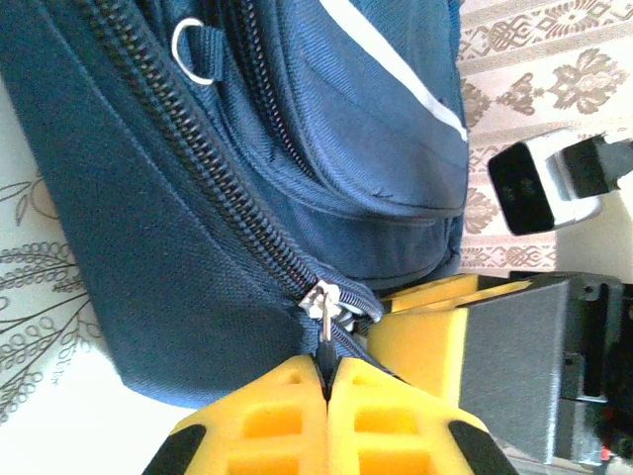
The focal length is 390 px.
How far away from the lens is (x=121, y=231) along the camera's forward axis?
0.078 meters

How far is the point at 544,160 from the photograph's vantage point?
161 millimetres

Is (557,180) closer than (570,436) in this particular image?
No

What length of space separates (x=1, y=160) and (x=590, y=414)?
0.189 m

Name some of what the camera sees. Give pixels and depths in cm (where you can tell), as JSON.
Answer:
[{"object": "zip teeth", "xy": [197, 169], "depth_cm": 6.6}, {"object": "small metal ring", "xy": [193, 55]}]

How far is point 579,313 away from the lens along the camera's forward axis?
137 millimetres

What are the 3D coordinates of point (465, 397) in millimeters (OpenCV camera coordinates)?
(48, 52, 126)

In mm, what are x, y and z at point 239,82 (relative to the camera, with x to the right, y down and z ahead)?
(-18, -36, 88)

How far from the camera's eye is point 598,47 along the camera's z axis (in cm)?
39.7

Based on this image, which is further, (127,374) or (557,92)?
(557,92)

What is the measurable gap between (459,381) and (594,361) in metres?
0.050

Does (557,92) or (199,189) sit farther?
(557,92)

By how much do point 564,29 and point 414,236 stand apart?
0.359 meters

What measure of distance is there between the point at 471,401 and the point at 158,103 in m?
0.125

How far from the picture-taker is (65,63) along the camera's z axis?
0.063 m

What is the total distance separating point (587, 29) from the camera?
0.396m

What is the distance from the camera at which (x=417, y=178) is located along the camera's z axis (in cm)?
16.2

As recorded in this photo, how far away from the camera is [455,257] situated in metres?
0.264
